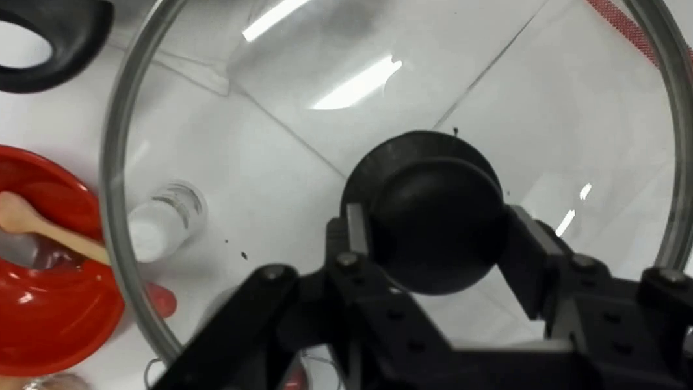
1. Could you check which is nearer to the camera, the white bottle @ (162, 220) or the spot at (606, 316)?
spot at (606, 316)
